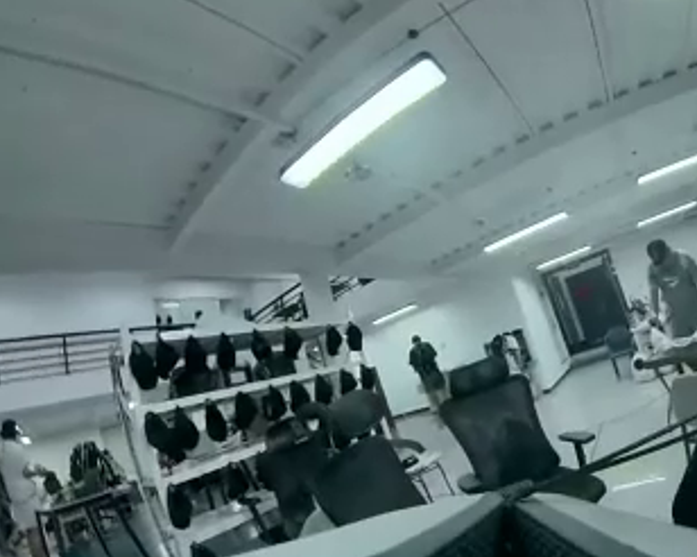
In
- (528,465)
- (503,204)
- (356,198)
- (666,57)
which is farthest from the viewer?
(503,204)

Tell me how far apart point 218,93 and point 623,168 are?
427.9 centimetres

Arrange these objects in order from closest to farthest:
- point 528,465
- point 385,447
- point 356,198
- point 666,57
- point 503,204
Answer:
1. point 385,447
2. point 528,465
3. point 666,57
4. point 356,198
5. point 503,204

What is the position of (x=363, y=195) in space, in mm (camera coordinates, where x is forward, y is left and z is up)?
(3374, -118, 784)

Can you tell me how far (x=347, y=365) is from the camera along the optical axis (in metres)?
3.167

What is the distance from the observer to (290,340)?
9.372 ft

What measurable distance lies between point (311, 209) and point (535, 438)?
2.765 m

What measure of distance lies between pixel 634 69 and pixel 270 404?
3.725m

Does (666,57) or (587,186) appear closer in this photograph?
(666,57)

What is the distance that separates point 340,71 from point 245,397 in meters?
2.067

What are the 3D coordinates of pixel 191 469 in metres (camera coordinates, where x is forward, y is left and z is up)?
(1.980, 1.018, -1.075)

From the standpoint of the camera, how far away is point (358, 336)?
3305 millimetres

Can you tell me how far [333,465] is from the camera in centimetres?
87.5

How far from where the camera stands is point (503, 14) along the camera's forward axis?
1.567 meters

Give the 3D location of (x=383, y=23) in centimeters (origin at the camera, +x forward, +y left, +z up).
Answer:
(147.3, -6.7, 117.4)

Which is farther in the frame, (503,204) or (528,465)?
(503,204)

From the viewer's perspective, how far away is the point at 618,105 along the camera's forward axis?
84.05 inches

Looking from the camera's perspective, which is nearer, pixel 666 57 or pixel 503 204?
pixel 666 57

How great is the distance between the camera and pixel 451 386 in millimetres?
1717

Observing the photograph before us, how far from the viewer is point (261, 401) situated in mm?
2499

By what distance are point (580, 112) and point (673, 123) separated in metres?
1.332

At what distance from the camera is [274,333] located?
2.804 m

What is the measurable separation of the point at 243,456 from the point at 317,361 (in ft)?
3.975
